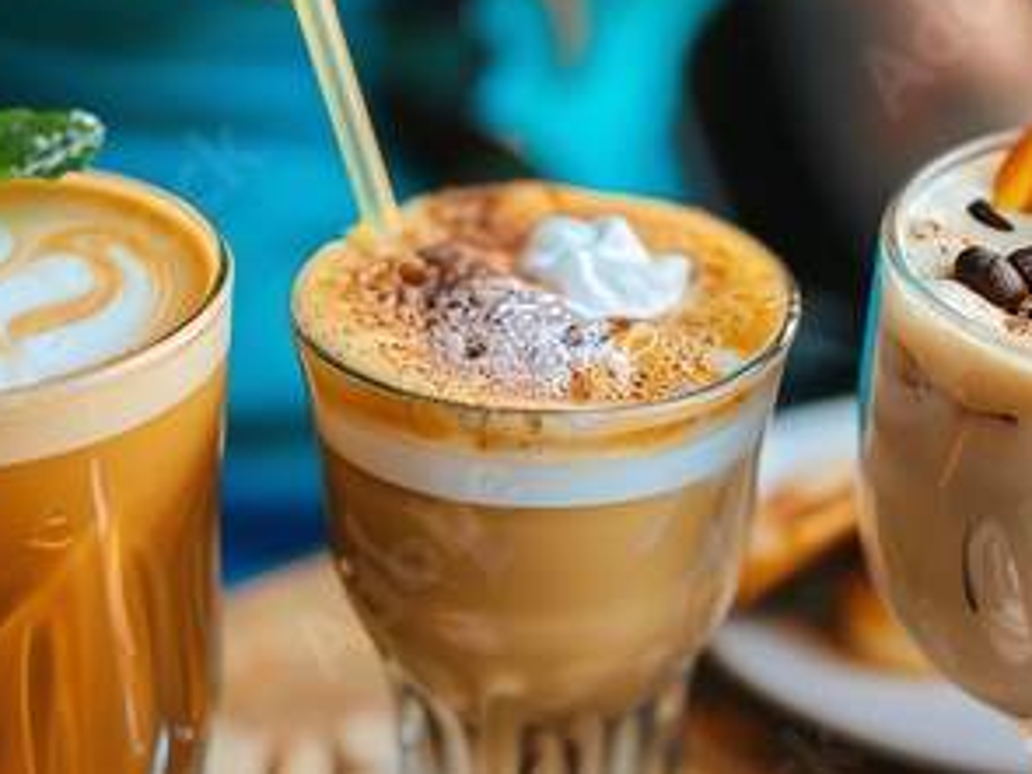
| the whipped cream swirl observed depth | 523 mm |
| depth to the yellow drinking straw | 533 mm |
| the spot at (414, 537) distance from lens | 511 mm |
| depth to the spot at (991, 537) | 497 mm |
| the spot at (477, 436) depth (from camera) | 491 mm |
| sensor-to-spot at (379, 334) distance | 512 mm |
